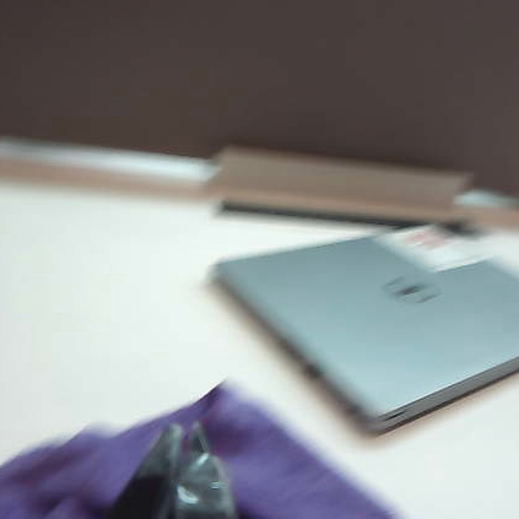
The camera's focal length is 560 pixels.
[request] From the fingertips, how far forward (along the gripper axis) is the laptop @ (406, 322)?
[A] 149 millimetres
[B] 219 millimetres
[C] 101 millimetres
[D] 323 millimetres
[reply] D
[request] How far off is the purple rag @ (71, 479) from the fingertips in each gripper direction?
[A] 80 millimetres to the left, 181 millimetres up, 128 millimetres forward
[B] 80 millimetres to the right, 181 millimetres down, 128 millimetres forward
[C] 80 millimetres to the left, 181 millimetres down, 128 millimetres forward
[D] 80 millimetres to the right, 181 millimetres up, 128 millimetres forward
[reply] C
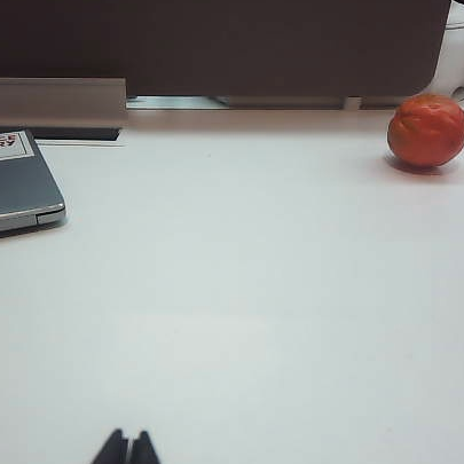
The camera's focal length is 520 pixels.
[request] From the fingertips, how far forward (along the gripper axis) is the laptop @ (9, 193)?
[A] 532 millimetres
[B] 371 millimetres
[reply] B
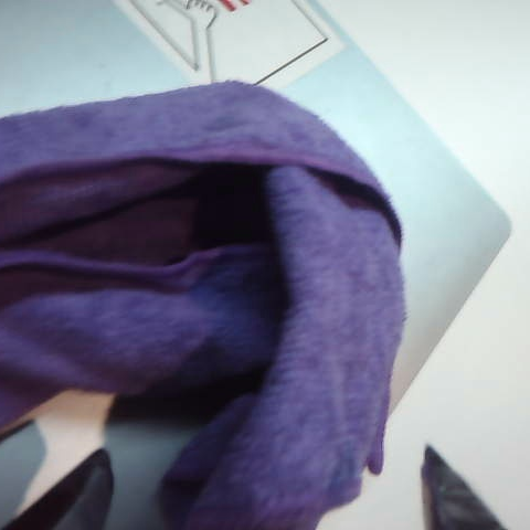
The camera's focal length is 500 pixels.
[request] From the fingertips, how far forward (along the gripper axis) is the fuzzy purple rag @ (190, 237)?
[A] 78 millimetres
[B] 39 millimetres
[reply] A
